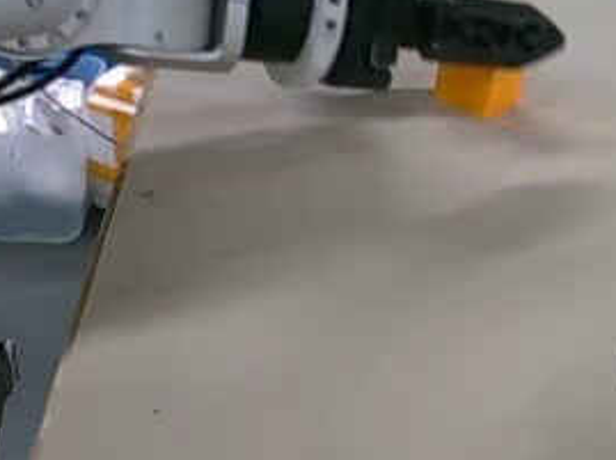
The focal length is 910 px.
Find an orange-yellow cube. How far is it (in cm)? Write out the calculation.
Location: (486, 92)
Endpoints: (436, 87), (521, 95)
Span in the image = √((521 - 436)² + (95 - 87)²) = 85 px
Real span ≈ 4.1 cm
Depth = focal length × real span / span in the image = 910 × 4.1 / 85 = 43.9 cm
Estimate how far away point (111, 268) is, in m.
0.300
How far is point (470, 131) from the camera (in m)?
0.417
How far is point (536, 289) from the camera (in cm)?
31.4
